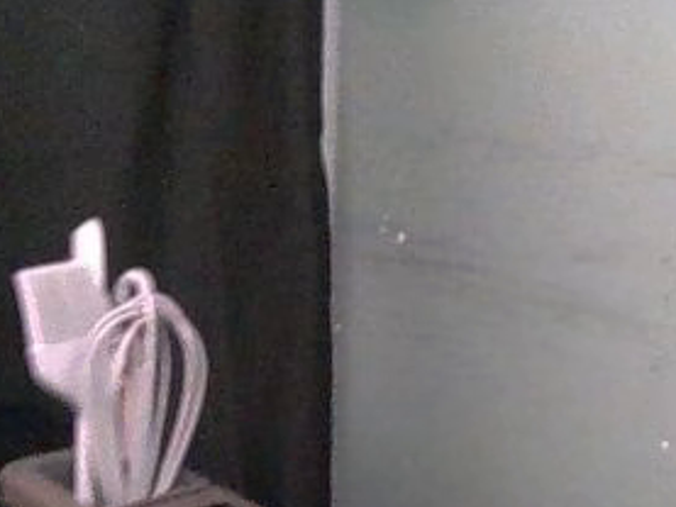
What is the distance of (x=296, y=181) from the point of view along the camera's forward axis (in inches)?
40.98

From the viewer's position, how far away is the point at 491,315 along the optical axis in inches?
36.92

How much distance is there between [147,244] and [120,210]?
0.166ft

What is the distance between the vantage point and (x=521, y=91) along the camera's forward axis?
35.05 inches

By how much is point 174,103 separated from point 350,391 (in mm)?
357

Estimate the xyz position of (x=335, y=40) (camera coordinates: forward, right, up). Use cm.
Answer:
(104.8, 0.1, 22.3)

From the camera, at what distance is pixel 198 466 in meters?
1.09

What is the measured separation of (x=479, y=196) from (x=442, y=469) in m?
0.29

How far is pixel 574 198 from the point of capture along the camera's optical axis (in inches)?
33.82

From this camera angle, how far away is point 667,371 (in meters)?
0.81

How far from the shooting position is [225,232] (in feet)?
3.41

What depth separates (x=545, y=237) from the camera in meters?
0.89

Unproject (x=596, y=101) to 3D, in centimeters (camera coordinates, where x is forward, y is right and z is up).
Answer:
(83.5, 22.7, 13.4)

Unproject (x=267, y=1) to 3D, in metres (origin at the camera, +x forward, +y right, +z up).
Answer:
(1.018, -0.067, 0.252)

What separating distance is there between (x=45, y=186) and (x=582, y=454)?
0.57 m

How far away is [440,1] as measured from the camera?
94.8cm

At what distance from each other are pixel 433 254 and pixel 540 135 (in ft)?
0.58
